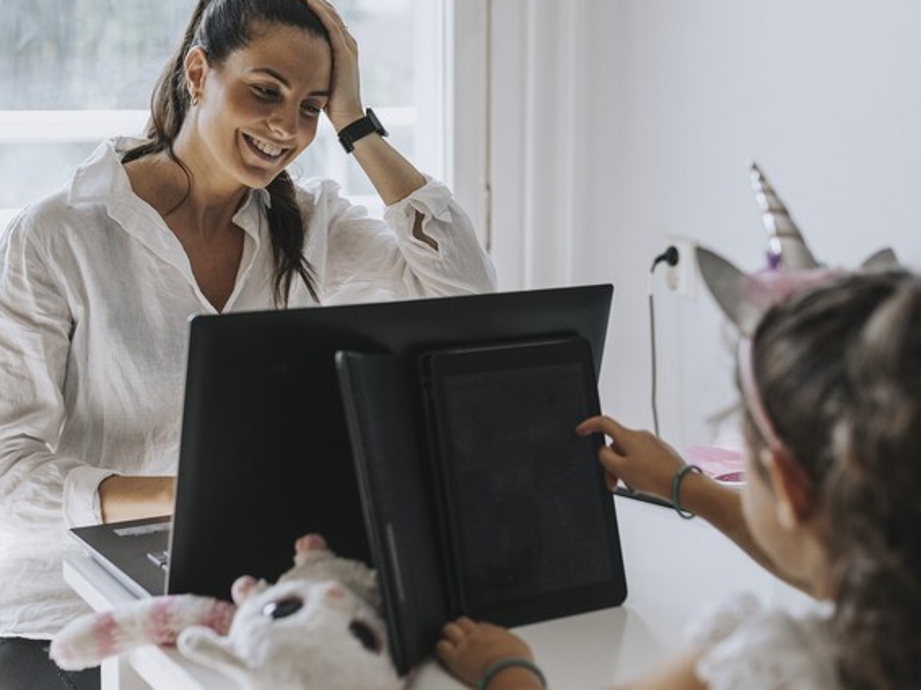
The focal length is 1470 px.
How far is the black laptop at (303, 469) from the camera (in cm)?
120.8
